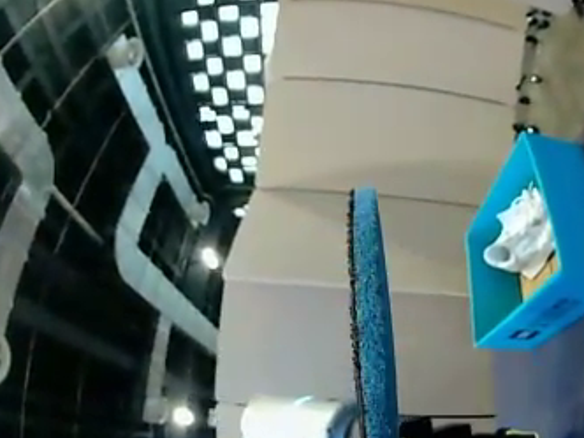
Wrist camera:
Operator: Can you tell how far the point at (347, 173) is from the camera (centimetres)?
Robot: Roughly 246.7 centimetres from the viewpoint.
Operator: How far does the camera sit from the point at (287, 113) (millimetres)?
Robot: About 2539 millimetres.
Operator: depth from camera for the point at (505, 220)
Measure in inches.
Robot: The point at (505, 220) sits about 26.6 inches away.
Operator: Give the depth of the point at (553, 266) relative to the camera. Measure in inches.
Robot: Roughly 24.2 inches from the viewpoint.
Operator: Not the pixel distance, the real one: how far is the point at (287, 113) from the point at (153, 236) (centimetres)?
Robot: My estimate is 423.6 centimetres.
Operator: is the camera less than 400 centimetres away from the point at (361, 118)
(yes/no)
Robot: Yes.
